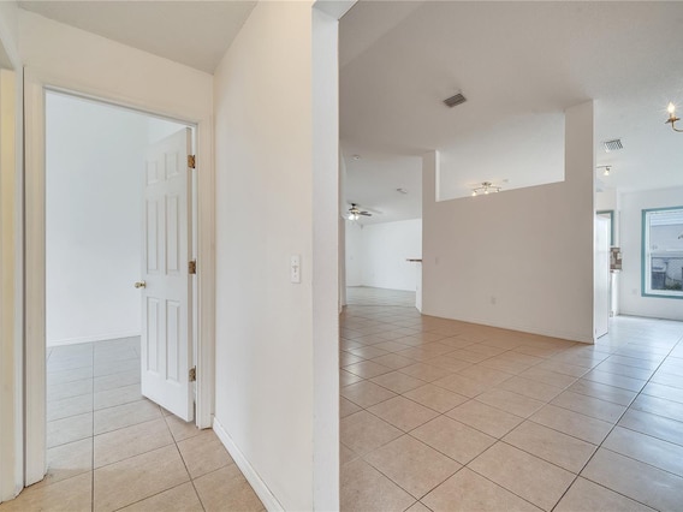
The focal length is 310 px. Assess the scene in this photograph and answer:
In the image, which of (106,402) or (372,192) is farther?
(372,192)

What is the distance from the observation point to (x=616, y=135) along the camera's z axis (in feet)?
15.2

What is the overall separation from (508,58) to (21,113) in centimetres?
375

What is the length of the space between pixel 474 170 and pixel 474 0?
15.0 ft

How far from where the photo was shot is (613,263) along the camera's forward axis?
6.03 m

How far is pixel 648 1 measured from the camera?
91.3 inches

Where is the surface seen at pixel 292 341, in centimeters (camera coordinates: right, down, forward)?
(-21, 37, 136)

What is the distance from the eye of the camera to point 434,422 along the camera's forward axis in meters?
2.20

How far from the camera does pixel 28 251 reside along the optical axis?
1673mm

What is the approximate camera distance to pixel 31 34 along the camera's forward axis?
1.70 meters

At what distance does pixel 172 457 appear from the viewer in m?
1.88

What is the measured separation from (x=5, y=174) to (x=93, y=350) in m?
3.13

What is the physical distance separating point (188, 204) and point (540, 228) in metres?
4.61

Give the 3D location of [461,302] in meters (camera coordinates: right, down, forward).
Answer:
(2.12, 0.82, 5.57)

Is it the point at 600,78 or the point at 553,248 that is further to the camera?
the point at 553,248

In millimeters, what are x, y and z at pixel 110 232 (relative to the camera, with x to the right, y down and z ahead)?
(-3273, -330, 4409)

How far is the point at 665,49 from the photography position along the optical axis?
2823mm

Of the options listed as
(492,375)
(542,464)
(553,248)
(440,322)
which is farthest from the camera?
(440,322)

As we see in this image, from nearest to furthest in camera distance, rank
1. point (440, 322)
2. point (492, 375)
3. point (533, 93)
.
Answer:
1. point (492, 375)
2. point (533, 93)
3. point (440, 322)

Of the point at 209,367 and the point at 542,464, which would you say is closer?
the point at 542,464

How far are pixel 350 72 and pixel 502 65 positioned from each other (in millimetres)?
1519

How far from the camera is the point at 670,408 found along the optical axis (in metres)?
2.44

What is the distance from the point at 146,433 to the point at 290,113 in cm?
227
